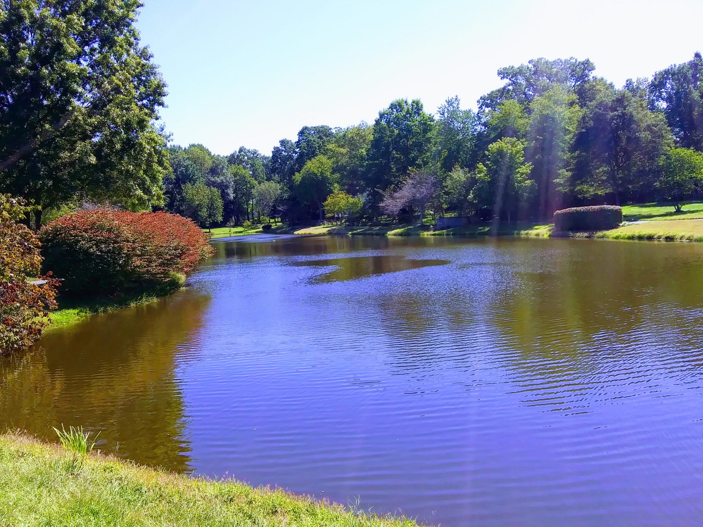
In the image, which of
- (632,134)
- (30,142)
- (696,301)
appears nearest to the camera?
(696,301)

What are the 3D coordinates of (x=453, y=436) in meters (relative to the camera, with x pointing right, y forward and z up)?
(1.41, 7.27, -2.39)

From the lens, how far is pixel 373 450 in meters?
6.95

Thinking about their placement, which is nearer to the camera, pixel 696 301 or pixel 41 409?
pixel 41 409

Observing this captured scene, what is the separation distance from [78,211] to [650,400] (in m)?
21.9

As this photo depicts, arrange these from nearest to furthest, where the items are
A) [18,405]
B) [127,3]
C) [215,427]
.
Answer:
[215,427], [18,405], [127,3]

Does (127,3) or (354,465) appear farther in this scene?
(127,3)

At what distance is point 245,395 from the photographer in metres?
9.50

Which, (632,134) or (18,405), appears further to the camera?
(632,134)

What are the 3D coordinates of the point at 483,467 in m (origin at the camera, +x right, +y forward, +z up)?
(1.60, 6.34, -2.46)

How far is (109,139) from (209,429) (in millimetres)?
18812

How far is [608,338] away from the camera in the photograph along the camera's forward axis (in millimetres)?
11938

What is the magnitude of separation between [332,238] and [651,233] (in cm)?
3780

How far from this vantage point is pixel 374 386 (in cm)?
963

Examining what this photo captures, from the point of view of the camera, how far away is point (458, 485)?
5.96m

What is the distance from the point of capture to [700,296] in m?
15.7

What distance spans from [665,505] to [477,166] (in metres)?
50.3

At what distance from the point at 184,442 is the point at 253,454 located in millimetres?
1183

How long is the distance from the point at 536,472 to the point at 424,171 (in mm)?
59854

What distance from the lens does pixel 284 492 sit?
229 inches

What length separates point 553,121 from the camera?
50.7 metres

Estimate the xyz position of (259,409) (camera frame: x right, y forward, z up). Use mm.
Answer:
(-1524, 8758, -2428)

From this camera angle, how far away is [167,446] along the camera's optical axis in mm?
7453
